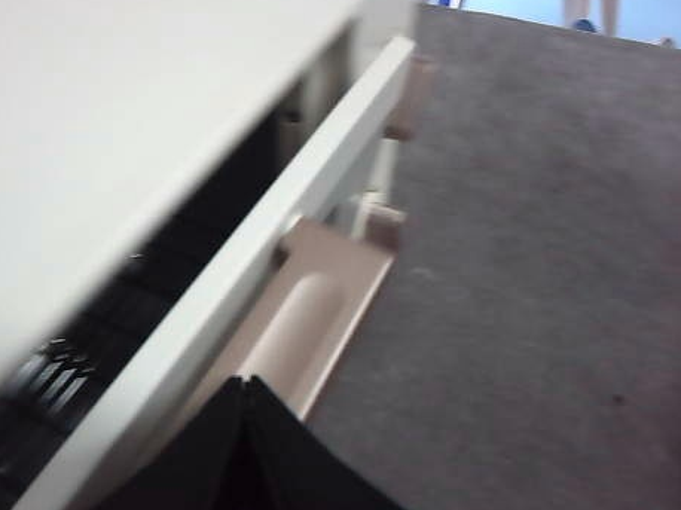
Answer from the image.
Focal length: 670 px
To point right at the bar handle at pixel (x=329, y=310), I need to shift 2 cm right and 1 cm up.
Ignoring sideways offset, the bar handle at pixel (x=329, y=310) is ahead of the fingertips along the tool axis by 3 cm.
